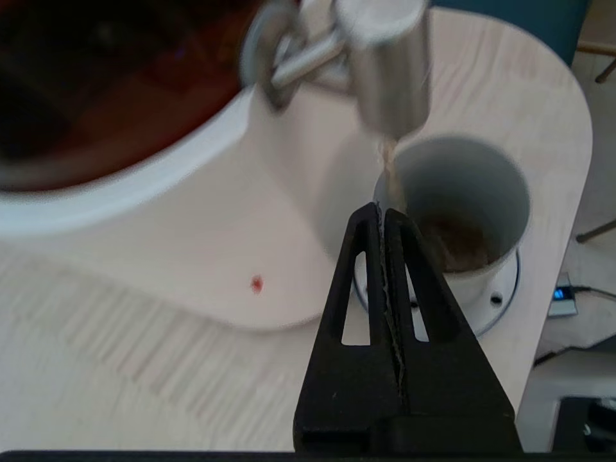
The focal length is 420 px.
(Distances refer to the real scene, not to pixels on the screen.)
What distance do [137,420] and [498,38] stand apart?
520 millimetres

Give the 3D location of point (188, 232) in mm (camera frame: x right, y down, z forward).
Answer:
(-51, 1, 184)

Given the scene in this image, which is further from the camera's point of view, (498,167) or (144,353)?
(144,353)

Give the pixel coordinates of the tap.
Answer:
[387,77]

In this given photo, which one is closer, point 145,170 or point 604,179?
point 145,170

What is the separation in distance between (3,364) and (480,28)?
615 millimetres

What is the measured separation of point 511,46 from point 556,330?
76.7 cm

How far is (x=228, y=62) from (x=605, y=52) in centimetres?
142.7

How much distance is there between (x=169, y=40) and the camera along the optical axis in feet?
0.473

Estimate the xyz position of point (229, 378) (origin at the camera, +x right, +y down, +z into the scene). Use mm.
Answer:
(-68, 130, 372)

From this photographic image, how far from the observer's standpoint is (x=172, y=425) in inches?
14.62

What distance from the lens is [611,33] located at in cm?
111.9

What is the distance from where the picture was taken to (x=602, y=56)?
1168 millimetres

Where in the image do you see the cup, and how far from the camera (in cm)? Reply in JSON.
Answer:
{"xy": [461, 198], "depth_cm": 26.0}

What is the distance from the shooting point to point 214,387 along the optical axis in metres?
0.373

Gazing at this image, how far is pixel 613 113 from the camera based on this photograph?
3.609ft

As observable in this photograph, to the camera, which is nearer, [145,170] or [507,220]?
[145,170]

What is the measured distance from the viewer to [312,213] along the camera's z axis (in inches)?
9.09

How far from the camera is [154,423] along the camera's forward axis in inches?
14.84
